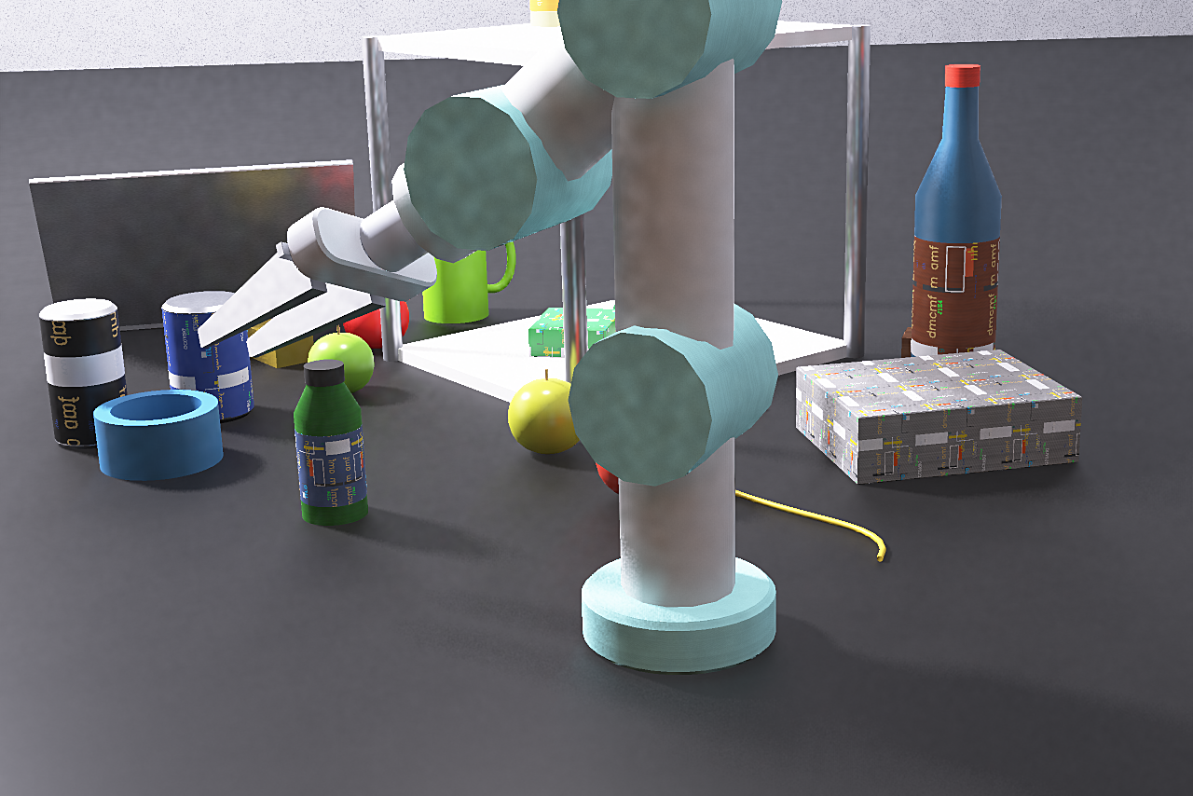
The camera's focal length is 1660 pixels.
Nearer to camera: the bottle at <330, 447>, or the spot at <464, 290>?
the bottle at <330, 447>
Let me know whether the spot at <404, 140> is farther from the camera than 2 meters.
yes
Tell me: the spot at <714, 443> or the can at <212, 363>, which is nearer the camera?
the spot at <714, 443>
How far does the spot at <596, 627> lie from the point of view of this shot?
1.02 meters
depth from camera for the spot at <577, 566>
1.17 meters
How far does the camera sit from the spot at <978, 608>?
1.09 meters
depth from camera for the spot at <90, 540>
1.25 meters
